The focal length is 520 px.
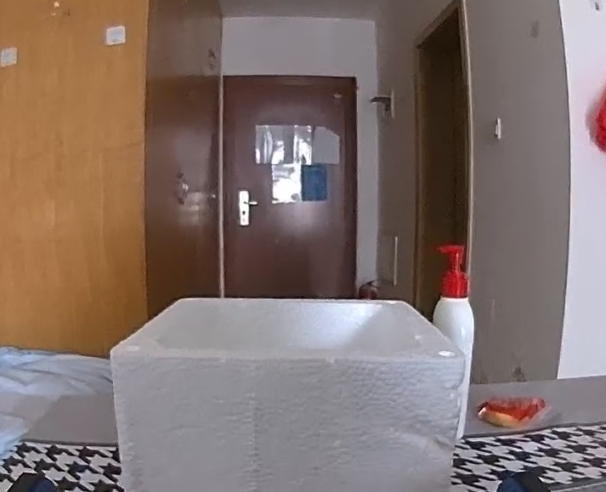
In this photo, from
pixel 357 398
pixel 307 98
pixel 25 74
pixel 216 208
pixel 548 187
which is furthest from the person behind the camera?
pixel 307 98

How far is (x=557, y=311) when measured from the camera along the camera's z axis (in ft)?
4.938

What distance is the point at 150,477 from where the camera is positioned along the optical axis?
0.242 meters

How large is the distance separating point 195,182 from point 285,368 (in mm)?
2468

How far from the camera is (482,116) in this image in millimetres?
2082

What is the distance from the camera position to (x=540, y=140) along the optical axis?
1.612m

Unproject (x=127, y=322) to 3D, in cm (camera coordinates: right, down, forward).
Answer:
(-51.8, 21.9, 147.7)

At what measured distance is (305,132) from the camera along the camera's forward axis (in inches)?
156.44

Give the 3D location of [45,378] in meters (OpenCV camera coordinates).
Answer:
(-0.709, 0.348, 1.280)

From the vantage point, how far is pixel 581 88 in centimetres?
141.9

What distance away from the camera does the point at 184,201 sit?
2249 millimetres

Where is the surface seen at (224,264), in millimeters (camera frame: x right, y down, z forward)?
(-597, 140, 3980)

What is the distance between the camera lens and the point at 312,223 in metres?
4.019

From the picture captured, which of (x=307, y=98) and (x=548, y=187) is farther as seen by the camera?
(x=307, y=98)

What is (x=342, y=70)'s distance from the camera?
3.969 metres

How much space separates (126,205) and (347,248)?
2733mm

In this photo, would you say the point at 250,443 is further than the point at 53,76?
No

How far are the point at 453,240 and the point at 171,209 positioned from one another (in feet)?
5.493

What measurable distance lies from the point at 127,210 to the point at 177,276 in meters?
0.618

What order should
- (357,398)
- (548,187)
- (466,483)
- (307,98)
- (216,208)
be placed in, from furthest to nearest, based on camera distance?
(307,98) → (216,208) → (548,187) → (466,483) → (357,398)

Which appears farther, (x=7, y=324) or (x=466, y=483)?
(x=7, y=324)

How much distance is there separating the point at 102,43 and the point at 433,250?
83.81 inches

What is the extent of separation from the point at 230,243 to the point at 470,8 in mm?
2509
